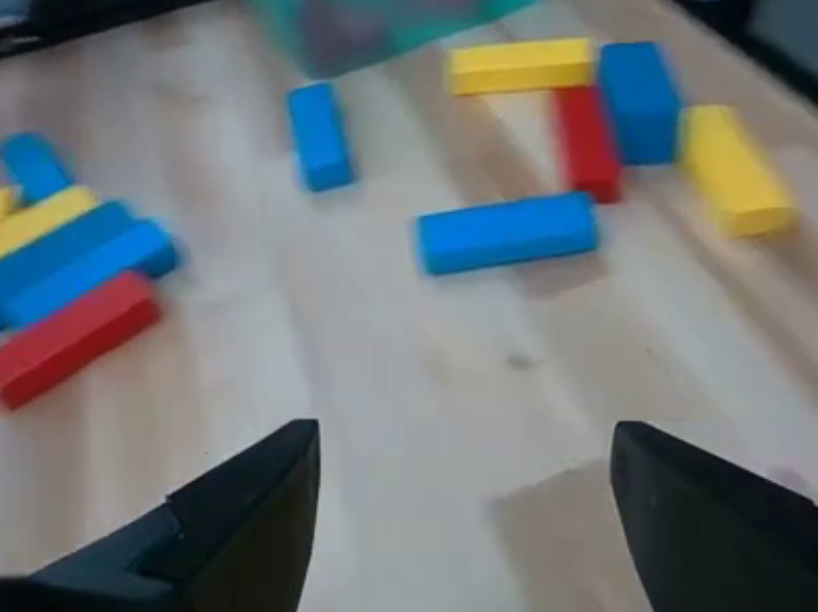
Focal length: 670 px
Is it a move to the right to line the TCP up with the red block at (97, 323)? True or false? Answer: False.
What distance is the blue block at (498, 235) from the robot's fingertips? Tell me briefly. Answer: Close to 18.3 centimetres.
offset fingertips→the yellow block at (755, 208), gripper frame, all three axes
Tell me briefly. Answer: Head 13.0 centimetres to the right, 1.2 centimetres up and 17.6 centimetres forward.
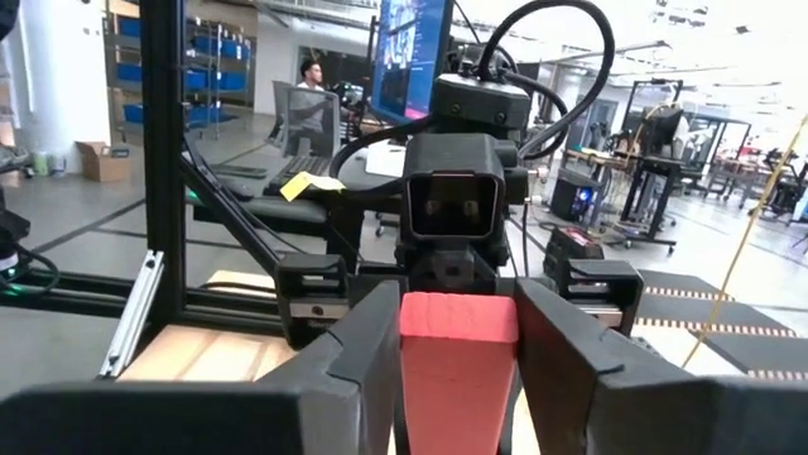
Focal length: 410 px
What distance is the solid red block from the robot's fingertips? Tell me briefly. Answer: Close to 1.0 centimetres.
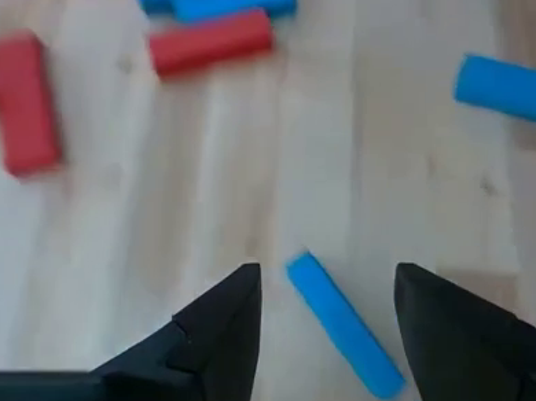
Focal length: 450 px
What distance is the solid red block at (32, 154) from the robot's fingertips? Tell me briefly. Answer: Close to 21.3 centimetres.
